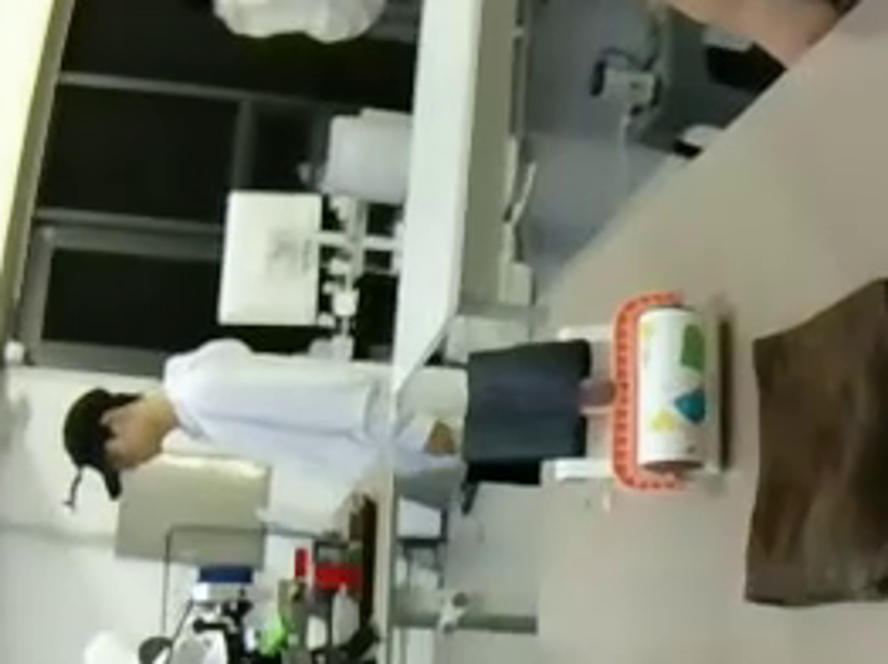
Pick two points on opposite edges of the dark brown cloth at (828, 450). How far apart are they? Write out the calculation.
Actual size ≈ 15.6 cm
Endpoints: (828, 309), (828, 601)
Size in pixels = 601 - 309 = 292 px
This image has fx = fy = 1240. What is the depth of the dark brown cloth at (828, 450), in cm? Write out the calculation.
Distance = focal length × actual size / size in pixels = 1240 × 15.6 / 292 = 66.2 cm
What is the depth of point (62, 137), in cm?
593.3
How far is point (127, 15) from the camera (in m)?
6.15
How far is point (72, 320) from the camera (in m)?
5.82
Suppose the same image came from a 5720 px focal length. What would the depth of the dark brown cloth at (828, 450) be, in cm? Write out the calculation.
Distance = focal length × actual size / size in pixels = 5720 × 15.6 / 292 = 305.6 cm
